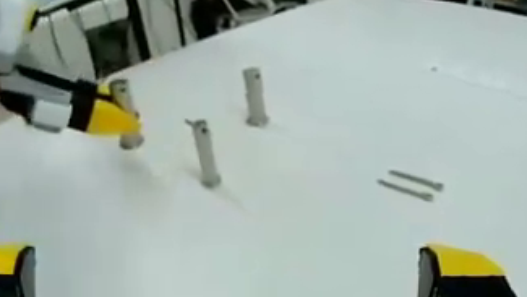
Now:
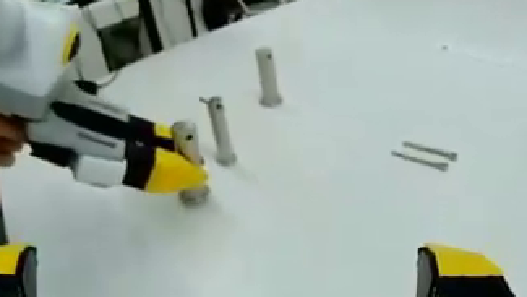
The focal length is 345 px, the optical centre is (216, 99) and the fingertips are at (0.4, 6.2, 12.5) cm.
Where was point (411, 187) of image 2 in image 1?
[397, 217]
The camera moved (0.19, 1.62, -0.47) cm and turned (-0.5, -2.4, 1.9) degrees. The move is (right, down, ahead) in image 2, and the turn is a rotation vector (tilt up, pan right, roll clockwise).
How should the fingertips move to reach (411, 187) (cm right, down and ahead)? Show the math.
In image 1: (397, 217)
Lens distortion: too large to triangulate
Estimated depth ≈ 22.7 cm
Right of the camera ≈ 14.9 cm
Down from the camera ≈ 6.6 cm
Offset = (right, down, depth) − fingertips = (14.9, 6.6, 22.7) − (0.4, 6.2, 12.5) = (14.5, 0.4, 10.2) cm
Between the fingers? no
